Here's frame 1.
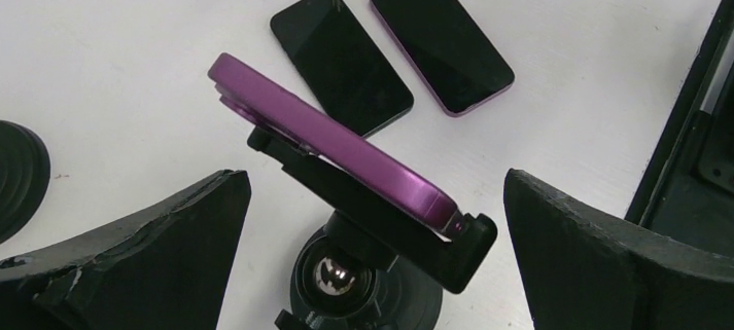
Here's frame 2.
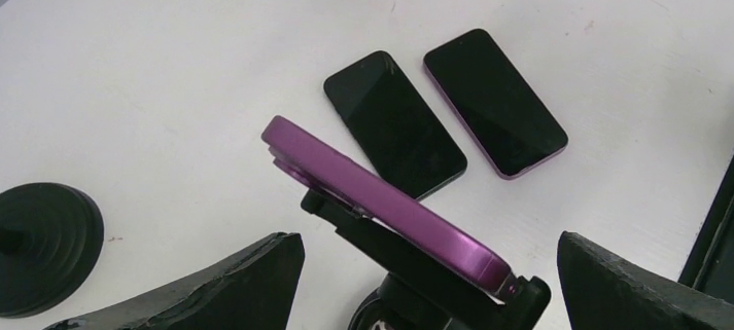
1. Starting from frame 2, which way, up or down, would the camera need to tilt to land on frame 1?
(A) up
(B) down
(B)
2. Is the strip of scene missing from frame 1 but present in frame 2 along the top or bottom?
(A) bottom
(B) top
(B)
